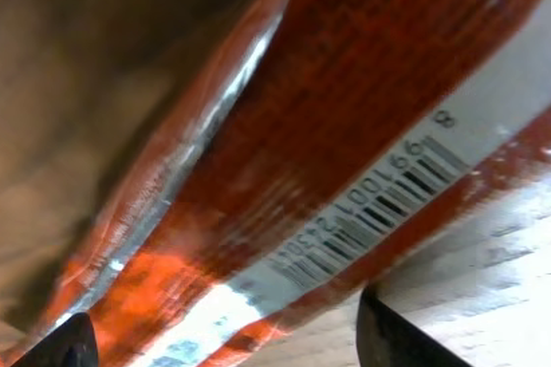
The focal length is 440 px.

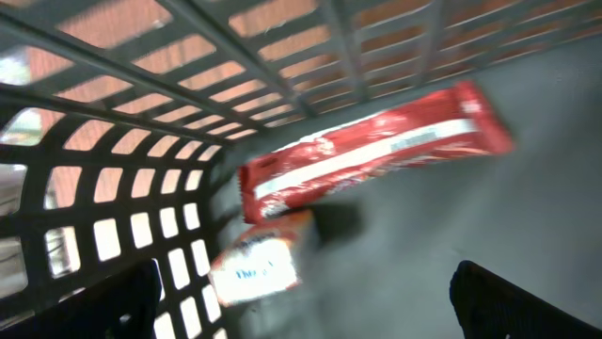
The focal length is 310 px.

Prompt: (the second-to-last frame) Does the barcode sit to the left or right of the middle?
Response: right

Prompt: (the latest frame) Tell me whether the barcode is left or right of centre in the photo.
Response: right

